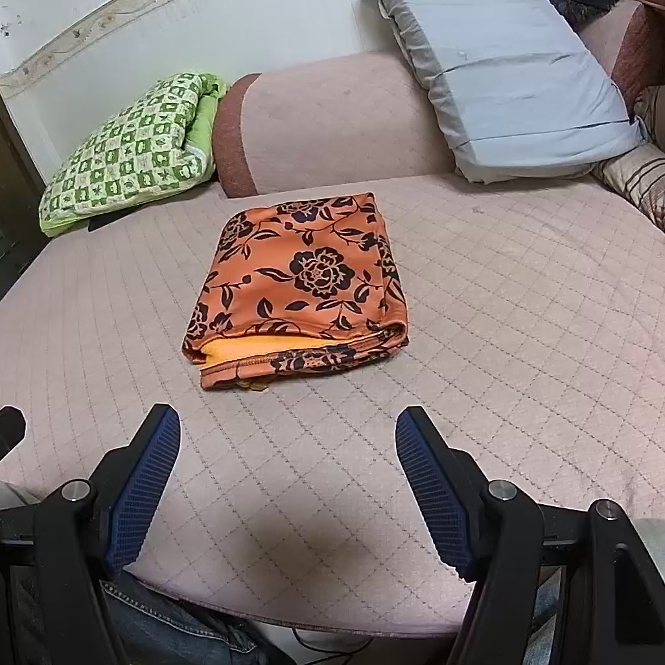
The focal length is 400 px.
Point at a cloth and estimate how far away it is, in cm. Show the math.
Position in the image: (303, 290)
Opposite edges: (197, 301), (398, 276)
Apparent size = sqrt((398 - 197)^2 + (301 - 276)^2) = 203 px
Actual size ≈ 24.7 cm
Depth = focal length * actual size / apparent size = 400 * 24.7 / 203 = 48.7 cm
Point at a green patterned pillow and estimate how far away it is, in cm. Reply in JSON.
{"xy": [151, 150], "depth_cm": 83.6}
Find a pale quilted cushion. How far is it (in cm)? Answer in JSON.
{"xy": [569, 340], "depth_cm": 34.7}
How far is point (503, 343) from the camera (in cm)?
38.4
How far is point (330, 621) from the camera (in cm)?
23.9
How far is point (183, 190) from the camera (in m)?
0.863
